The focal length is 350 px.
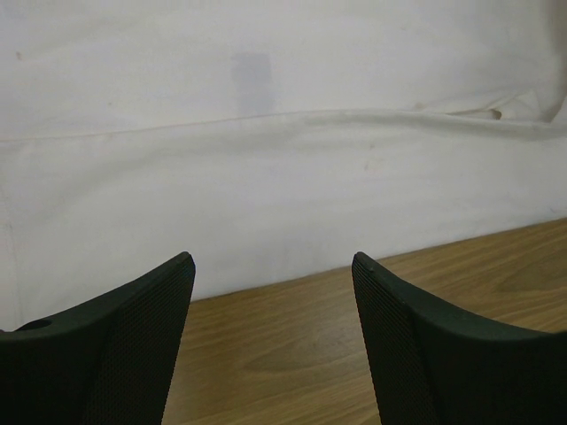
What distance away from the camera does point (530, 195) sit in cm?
29.4

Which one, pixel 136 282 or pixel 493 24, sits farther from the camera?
pixel 493 24

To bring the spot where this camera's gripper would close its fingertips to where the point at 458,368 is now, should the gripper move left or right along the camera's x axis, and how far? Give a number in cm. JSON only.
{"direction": "right", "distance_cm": 3.6}

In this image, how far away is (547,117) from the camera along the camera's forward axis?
309mm

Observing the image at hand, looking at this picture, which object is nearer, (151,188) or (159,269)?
(159,269)

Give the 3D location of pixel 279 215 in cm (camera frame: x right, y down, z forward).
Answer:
(-0.5, -0.1, 25.3)

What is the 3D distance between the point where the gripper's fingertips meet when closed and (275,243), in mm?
102

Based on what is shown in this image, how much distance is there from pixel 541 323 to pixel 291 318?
22.2 centimetres

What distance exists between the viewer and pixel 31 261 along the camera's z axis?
0.718 ft

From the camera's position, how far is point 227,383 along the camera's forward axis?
239 millimetres

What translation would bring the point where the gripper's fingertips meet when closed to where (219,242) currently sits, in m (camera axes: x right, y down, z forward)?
(-0.040, -0.001, 0.094)

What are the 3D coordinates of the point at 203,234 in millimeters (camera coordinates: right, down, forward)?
(-57, 12, 242)

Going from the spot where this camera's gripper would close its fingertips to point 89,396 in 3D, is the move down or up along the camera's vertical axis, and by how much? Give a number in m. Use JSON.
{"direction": "down", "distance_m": 0.019}

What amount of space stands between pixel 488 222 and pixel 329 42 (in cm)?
19.6

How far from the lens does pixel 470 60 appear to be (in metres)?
0.299

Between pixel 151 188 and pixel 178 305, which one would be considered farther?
pixel 151 188

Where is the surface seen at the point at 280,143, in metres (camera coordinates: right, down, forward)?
(-0.004, -0.054, 0.257)

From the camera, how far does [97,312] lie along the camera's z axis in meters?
0.084

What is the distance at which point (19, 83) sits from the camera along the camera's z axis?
8.79 inches

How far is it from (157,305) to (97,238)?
14.5cm

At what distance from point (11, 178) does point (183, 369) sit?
0.550 ft

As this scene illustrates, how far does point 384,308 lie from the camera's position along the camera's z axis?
0.341 ft

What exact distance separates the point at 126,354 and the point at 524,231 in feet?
1.081

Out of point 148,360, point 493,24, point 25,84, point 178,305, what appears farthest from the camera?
point 493,24

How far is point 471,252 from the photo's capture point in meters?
0.288

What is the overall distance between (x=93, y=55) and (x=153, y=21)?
0.048 meters

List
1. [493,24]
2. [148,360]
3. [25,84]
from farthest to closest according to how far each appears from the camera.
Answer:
[493,24] > [25,84] > [148,360]
